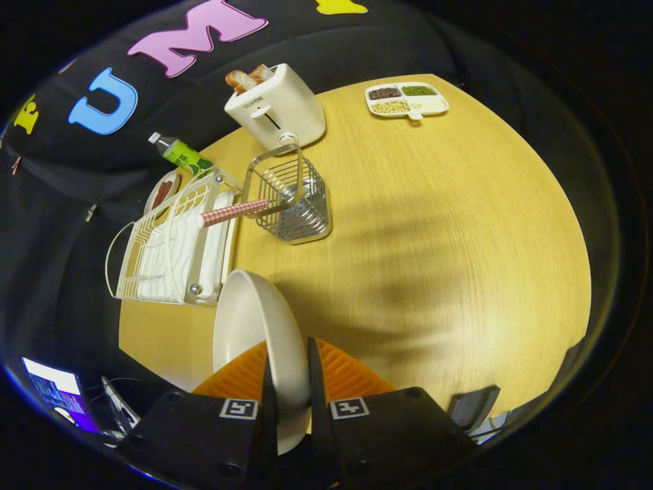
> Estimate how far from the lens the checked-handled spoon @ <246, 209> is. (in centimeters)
21.0 cm
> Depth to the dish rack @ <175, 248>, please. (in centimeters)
41.9 cm
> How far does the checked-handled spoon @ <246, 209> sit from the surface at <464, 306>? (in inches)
9.8 in
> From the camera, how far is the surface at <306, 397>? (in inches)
3.3 in
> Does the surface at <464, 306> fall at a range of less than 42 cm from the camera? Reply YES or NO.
YES
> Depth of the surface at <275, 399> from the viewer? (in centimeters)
7.3 cm
